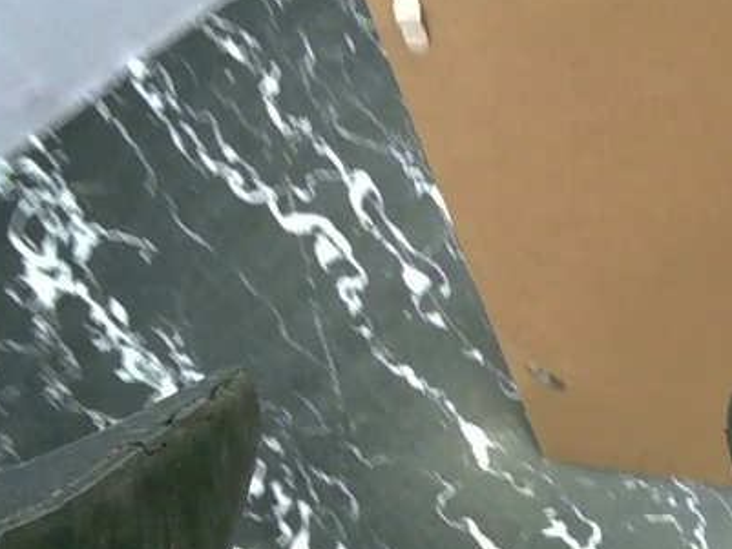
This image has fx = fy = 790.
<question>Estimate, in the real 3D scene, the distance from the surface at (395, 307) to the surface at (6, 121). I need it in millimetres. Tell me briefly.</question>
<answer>The distance from the surface at (395, 307) to the surface at (6, 121) is 286 mm.</answer>
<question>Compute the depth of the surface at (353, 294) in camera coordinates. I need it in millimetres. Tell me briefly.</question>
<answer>The z-distance from the camera to the surface at (353, 294) is 514 mm.</answer>
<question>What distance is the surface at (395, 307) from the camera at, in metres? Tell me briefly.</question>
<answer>The surface at (395, 307) is at a depth of 0.507 m.</answer>
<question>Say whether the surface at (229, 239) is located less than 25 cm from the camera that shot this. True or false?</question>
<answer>False</answer>
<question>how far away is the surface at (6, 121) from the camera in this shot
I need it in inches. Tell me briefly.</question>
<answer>From where the picture was taken, the surface at (6, 121) is about 22.3 in away.</answer>
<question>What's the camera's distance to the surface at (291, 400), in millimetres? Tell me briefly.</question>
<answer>In camera coordinates, the surface at (291, 400) has a depth of 503 mm.</answer>
